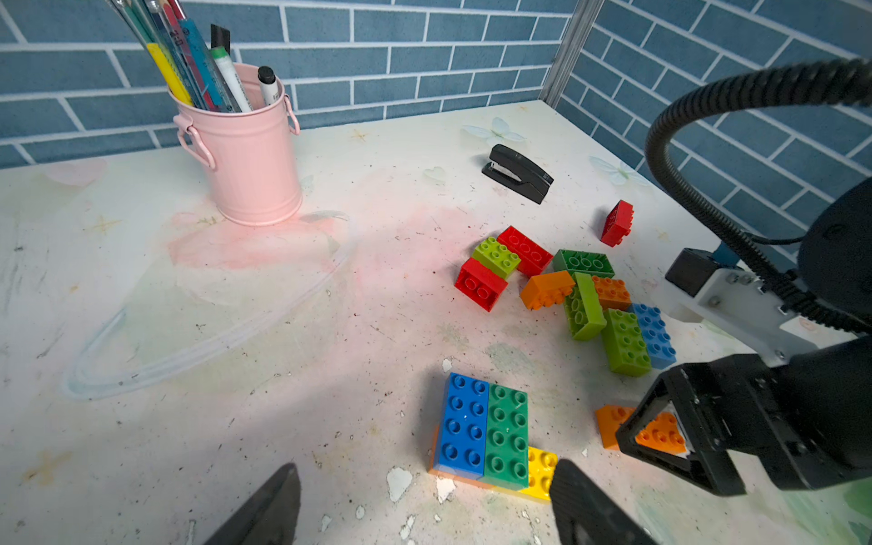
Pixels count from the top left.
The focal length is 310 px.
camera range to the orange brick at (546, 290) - 32.1 cm.
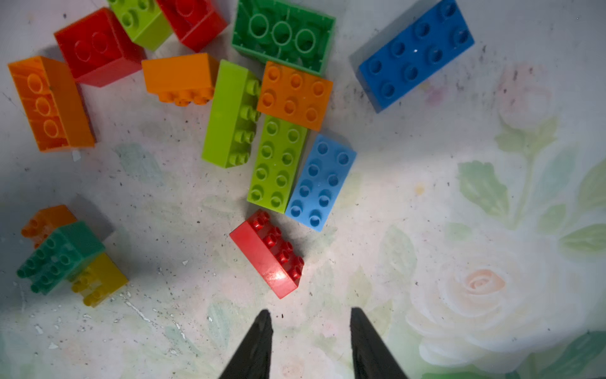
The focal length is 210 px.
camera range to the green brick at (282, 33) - 14.3 cm.
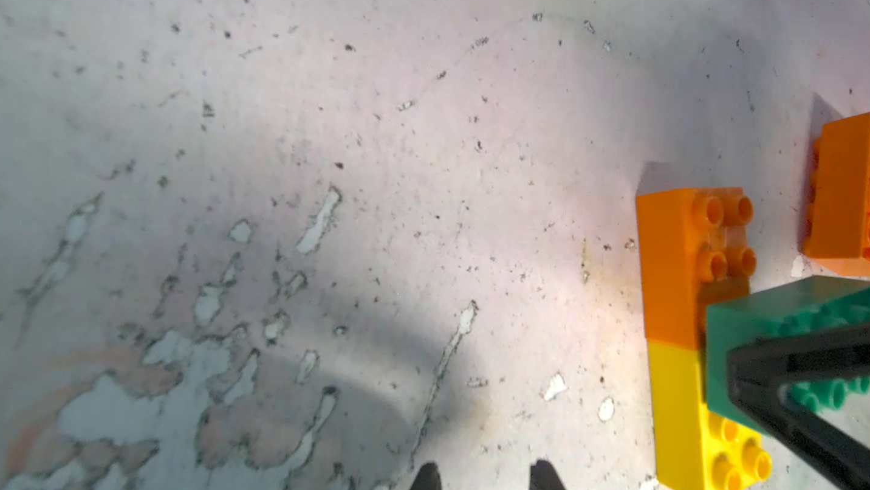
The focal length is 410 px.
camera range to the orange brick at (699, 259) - 12.8 cm.
